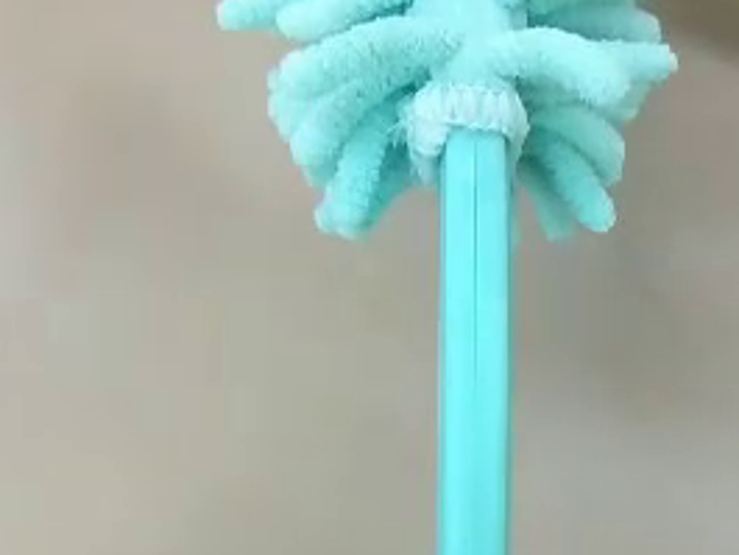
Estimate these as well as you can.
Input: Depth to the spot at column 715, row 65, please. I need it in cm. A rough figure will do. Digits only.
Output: 44
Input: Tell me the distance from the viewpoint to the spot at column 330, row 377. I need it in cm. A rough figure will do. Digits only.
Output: 46
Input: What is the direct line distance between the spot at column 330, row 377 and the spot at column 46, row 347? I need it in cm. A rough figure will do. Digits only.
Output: 16
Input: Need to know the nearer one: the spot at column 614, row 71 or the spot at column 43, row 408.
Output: spot at column 614, row 71
